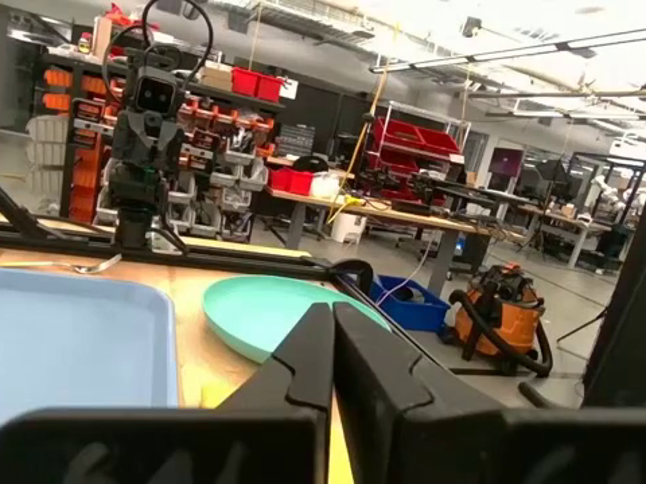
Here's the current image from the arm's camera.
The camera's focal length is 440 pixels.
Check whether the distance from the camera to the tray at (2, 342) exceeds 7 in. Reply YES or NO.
YES
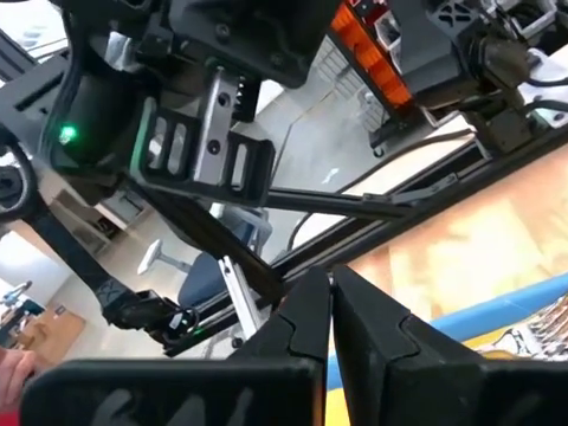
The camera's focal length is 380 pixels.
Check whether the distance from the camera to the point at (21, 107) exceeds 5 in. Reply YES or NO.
YES
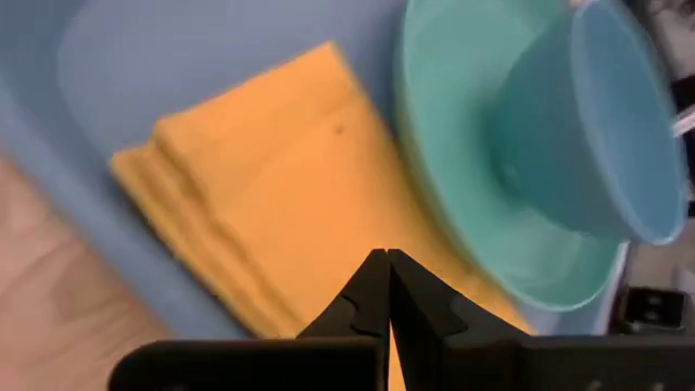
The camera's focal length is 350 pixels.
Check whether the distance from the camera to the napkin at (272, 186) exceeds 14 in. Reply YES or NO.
NO
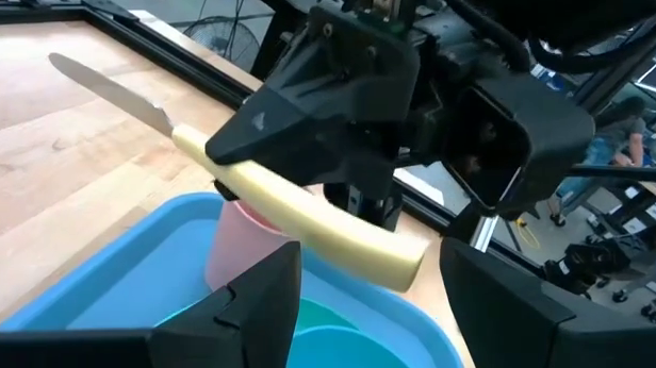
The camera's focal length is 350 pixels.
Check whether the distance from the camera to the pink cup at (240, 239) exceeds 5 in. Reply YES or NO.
YES
